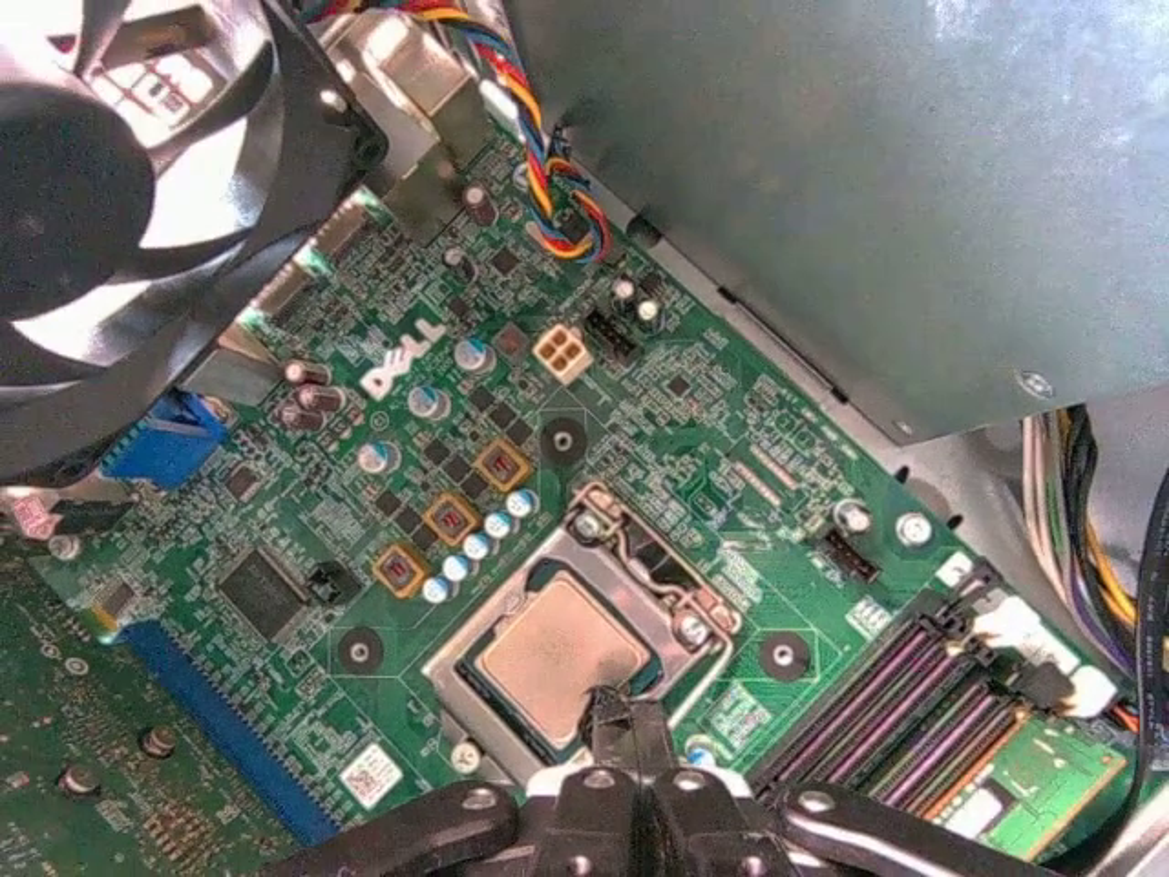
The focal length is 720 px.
**Question:** Which way should the wrist shift in the image, right or left, to go from hovering above the black fan to hovering above the cpu?
**Answer:** right

**Question:** If the picture were rotated 90 degrees clockwise, would the cpu appear above or below the black fan?
**Answer:** below

**Question:** A curtain is lowered over the photo from its top edge. Which of the cpu or the black fan gets covered first?
**Answer:** the black fan

**Question:** Someone says the black fan is nearer to the camera than the cpu. Are they right?
**Answer:** yes

**Question:** Which of the black fan or the cpu could the wrist camera touch with a longer straight move?
**Answer:** the cpu

